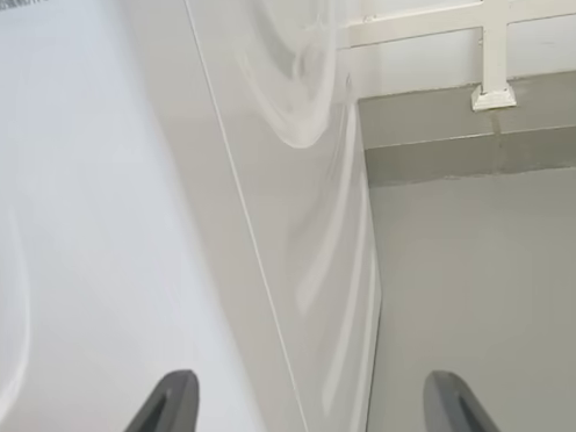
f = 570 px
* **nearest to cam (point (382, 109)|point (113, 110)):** Point (113, 110)
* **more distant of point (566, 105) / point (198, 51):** Point (566, 105)
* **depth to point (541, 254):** 80.6 centimetres
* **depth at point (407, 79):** 119.3 centimetres
